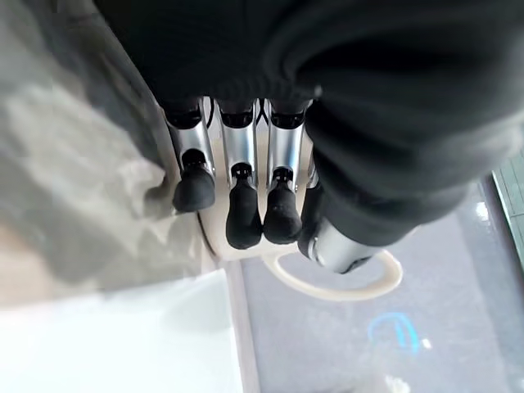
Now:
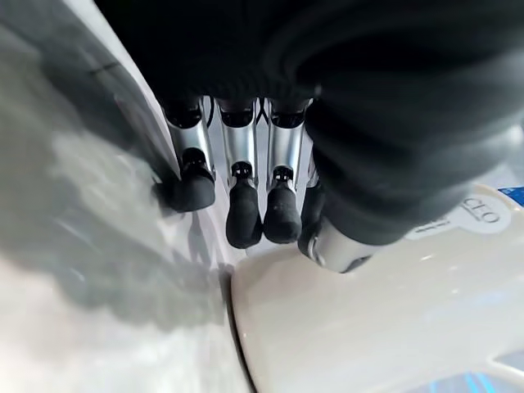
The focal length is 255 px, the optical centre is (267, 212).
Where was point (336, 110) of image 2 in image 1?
on the gripper
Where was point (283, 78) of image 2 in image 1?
on the gripper
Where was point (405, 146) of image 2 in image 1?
on the gripper
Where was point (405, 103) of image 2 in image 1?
on the gripper
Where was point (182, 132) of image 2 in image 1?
on the gripper
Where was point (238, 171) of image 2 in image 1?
on the gripper
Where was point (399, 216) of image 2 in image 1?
on the gripper
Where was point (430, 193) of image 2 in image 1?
on the gripper
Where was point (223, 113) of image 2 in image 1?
on the gripper
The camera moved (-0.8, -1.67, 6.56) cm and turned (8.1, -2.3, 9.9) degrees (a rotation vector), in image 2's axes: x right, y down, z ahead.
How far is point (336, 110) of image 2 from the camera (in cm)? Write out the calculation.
Match in image 1: it moves with the camera, so can't triangulate
Depth ≈ 6.2 cm
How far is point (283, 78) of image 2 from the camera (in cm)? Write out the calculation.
Match in image 1: it moves with the camera, so can't triangulate
Depth ≈ 6.9 cm
